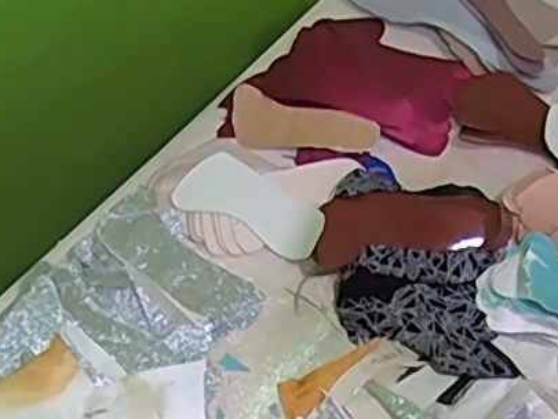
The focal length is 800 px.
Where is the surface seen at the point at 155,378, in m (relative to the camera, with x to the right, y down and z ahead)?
(-0.108, 0.147, 0.701)

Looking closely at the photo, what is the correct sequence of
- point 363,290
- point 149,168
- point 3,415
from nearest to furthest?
point 3,415
point 363,290
point 149,168

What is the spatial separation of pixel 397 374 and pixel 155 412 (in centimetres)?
22.5

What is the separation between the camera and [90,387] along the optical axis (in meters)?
0.698

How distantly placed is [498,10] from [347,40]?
198mm

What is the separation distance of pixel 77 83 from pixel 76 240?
618 millimetres

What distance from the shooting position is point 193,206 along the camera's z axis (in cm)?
82.8

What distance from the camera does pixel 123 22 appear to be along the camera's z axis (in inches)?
51.79

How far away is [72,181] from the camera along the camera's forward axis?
1.475 m

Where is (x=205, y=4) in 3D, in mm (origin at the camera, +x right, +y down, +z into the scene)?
(-121, -340, 1336)

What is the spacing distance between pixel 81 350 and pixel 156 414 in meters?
0.095

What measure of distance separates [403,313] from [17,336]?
357mm

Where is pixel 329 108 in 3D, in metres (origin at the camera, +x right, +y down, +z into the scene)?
(0.058, -0.115, 0.909)

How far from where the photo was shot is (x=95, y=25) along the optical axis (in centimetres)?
130.0

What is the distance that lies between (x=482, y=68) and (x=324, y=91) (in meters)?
0.199

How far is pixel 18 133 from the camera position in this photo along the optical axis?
1.362 metres

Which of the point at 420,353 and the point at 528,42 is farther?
the point at 528,42

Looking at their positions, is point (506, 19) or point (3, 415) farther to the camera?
point (506, 19)

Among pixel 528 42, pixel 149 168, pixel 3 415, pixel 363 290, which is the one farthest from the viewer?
pixel 528 42

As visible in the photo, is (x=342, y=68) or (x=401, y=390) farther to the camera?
(x=342, y=68)

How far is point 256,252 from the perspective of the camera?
0.809 meters

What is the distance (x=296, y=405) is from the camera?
2.373ft

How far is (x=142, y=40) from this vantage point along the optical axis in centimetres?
135.6
